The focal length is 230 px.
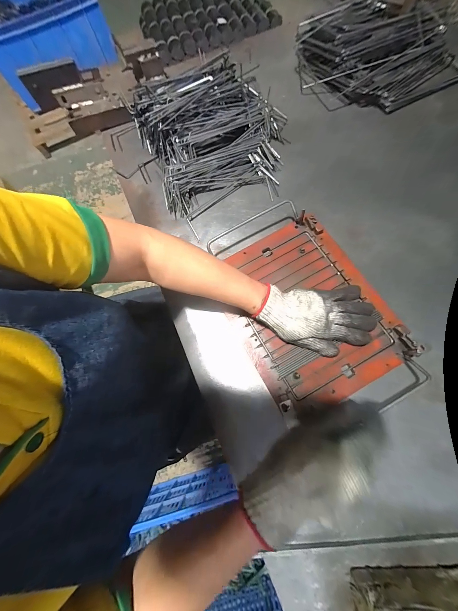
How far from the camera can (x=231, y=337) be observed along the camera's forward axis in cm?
43.7

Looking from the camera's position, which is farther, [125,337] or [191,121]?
[191,121]

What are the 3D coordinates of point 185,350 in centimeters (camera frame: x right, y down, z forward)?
(-7.9, 8.1, 41.1)

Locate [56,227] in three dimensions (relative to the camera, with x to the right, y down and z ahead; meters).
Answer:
(-0.158, -0.071, 0.208)

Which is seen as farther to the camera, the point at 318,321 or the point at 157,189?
the point at 157,189

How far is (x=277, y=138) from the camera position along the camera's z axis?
0.525 metres

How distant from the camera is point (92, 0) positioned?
1.278 meters

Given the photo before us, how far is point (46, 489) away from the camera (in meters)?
0.157

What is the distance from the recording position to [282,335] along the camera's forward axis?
0.357m

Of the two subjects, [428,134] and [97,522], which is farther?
[428,134]

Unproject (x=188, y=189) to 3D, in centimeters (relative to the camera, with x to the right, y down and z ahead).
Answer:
(-8.6, -24.4, 48.2)

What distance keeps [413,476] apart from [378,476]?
0.150 feet

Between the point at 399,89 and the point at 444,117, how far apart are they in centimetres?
12.1

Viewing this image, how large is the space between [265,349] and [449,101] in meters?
0.728

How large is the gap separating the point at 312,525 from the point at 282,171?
2.089 feet

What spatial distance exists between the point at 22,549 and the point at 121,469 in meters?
0.082

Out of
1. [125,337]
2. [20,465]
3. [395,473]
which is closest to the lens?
[20,465]

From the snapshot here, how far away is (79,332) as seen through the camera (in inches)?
8.46

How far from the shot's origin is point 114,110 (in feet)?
1.805

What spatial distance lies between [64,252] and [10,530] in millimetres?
202

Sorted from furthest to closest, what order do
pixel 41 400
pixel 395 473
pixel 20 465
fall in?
pixel 395 473 > pixel 41 400 > pixel 20 465

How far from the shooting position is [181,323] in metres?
0.423

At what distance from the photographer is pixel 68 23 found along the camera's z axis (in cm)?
130.5
